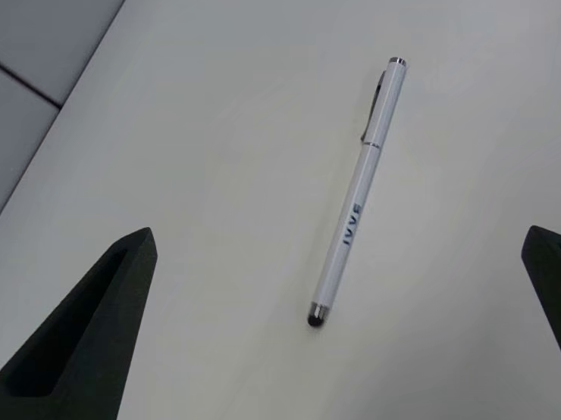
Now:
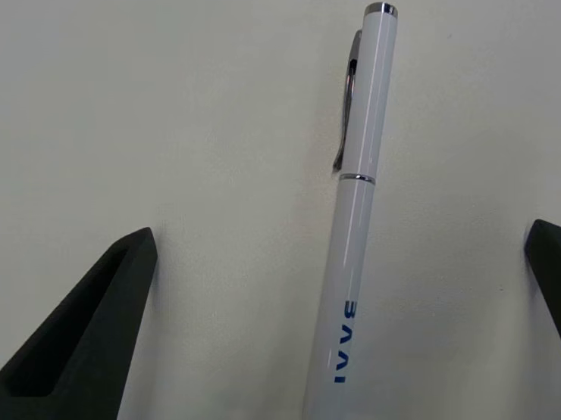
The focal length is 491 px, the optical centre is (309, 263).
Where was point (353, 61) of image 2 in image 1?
[379, 86]
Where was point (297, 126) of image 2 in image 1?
[346, 116]
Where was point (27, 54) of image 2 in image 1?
[216, 67]
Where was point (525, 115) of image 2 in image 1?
[469, 123]
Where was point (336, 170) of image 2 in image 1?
[360, 145]
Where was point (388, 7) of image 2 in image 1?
[400, 60]
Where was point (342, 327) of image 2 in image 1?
[351, 218]
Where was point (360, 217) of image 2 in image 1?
[370, 166]
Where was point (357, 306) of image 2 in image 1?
[362, 211]
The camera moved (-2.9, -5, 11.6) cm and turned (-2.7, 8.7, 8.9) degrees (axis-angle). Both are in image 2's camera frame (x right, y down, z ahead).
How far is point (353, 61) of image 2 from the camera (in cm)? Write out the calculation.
In image 1: (379, 86)
Lens distortion: small
With the camera's turn undone = (379, 86) rotated by (2.7, -8.7, -8.9) degrees = (275, 57)
Parallax in x = 275 - 353 = -78 px
Pixels from centre = 275 - 309 = -34 px
Depth = (focal length * move right - pixels from centre * move ahead) / parallax = (491 * (-2.9) - (-34) * 11.6) / (-78) = (-1423.9 - (-394.4)) / (-78) = -1029.5 / (-78) = 13.2 cm
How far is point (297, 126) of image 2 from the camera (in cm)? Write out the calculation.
In image 1: (346, 116)
Lens distortion: small
With the camera's turn undone = (346, 116) rotated by (2.7, -8.7, -8.9) degrees = (246, 92)
Parallax in x = 246 - 297 = -51 px
Pixels from centre = 246 - 309 = -63 px
Depth = (focal length * move right - pixels from centre * move ahead) / parallax = (491 * (-2.9) - (-63) * 11.6) / (-51) = (-1423.9 - (-730.8)) / (-51) = -693.1 / (-51) = 13.6 cm
